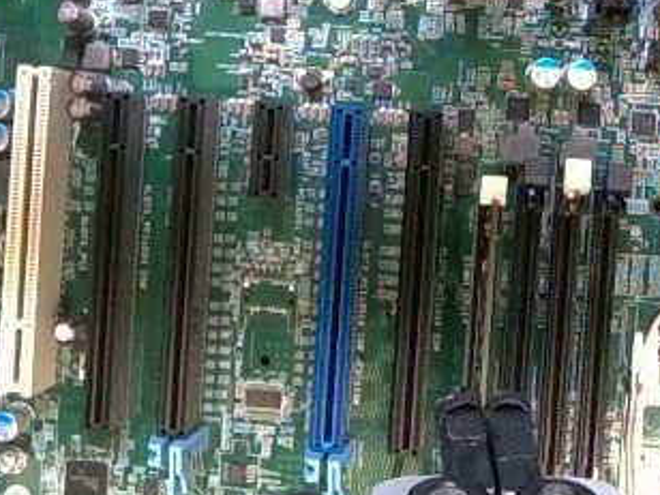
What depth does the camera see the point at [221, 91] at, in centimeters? roughly 23.2 cm
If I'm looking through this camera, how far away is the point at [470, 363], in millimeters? roughly 226 mm
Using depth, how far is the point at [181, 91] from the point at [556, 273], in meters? roughly 0.113 m
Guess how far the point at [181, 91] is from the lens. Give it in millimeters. roughly 233 mm
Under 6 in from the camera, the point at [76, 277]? no
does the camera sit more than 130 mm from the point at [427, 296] yes
